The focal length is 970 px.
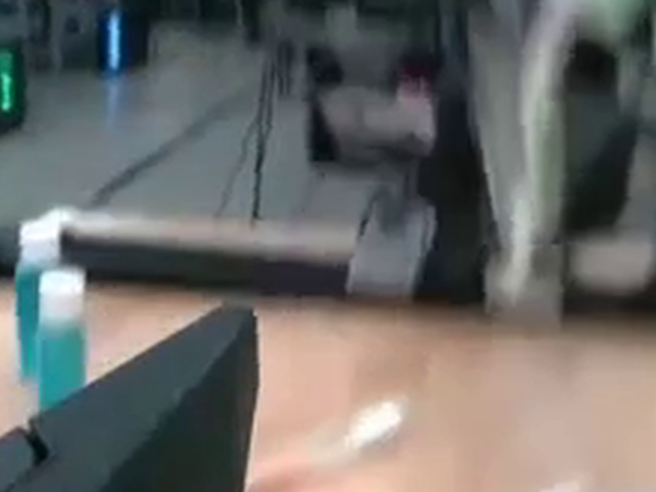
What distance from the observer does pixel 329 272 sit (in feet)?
2.496

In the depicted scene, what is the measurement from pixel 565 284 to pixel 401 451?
0.257 metres

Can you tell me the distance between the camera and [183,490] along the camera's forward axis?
0.085 metres

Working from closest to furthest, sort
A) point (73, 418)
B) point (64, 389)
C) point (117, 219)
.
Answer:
1. point (73, 418)
2. point (64, 389)
3. point (117, 219)

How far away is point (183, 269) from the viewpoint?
75.9 centimetres

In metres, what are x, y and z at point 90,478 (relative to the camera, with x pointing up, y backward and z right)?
(-0.016, -0.069, -0.016)

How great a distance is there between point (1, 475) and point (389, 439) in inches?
19.31

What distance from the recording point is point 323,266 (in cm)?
77.1

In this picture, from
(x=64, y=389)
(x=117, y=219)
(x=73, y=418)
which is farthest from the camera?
(x=117, y=219)

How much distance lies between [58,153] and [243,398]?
5026mm

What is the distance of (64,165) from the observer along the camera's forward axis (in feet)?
15.504

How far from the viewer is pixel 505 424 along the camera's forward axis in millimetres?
567

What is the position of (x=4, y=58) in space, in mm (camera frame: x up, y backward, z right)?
(1020, -5285, -1733)

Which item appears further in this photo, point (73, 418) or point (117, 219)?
point (117, 219)

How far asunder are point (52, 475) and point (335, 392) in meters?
0.541

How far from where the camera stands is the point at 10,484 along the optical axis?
0.068 meters

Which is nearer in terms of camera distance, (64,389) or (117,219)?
(64,389)

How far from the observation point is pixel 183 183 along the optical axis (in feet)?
14.481

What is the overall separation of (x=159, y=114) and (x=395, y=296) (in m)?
5.299

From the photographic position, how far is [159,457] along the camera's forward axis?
79 millimetres

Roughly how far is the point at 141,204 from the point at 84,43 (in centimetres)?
254.2

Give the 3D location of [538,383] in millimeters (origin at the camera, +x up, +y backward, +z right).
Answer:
(-88, -621, 136)
